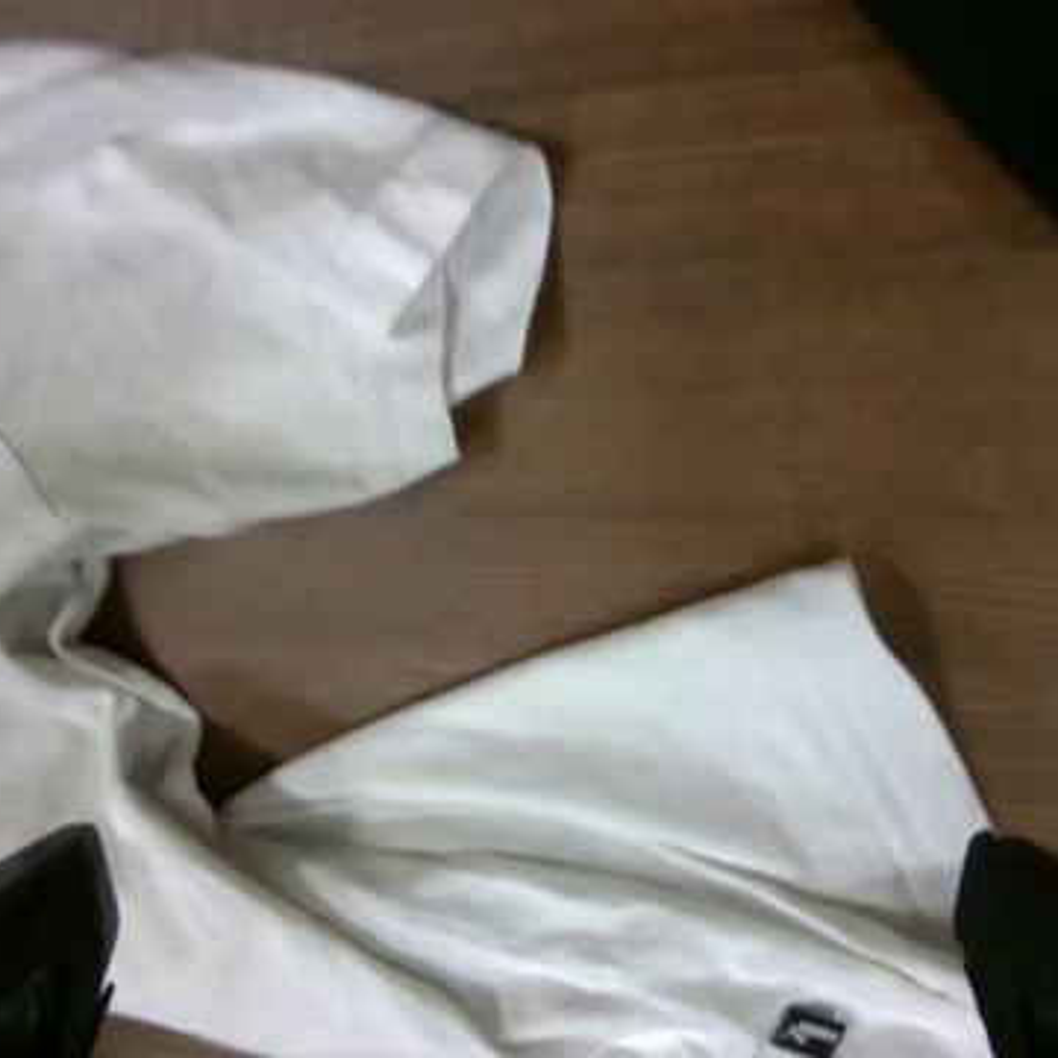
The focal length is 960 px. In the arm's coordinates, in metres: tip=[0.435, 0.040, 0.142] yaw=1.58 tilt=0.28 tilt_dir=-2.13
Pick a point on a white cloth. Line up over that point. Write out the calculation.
White cloth: at (618, 853)
Spot straight below the gripper: (704, 505)
Error right in the picture ≈ -0.019 m
Error up in the picture ≈ -0.105 m
Picture right, in the arm's axes = (cos(yaw), sin(yaw)) = (cos(1.58), sin(1.58)) = (-0.009, 1.000)
Picture up, in the arm's axes = (-sin(yaw), cos(yaw)) = (-1.000, -0.009)
Move = error right · picture right + error up · picture up = -0.019 · (-0.009, 1.000) + (-0.105) · (-1.000, -0.009) = (0.105, -0.018) m
Target = tip + move = (0.435, 0.040) + (0.105, -0.018) = (0.540, 0.022) m
Length of the move = √(0.105² + (-0.018)²) = 0.107 m
Lined up before moving (within 0.02 m)? 0.107 ≥ 0.02, so no
